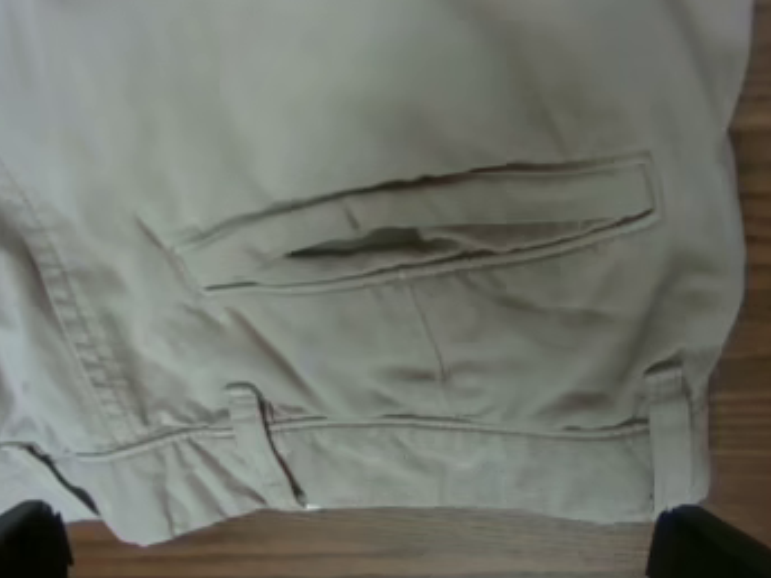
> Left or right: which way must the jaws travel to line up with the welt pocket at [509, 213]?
Right
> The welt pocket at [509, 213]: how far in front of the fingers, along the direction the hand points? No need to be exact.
0.14 meters
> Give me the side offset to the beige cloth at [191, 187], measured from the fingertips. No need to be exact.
Left: 0.06 meters
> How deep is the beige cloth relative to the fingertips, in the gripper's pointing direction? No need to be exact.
0.16 meters
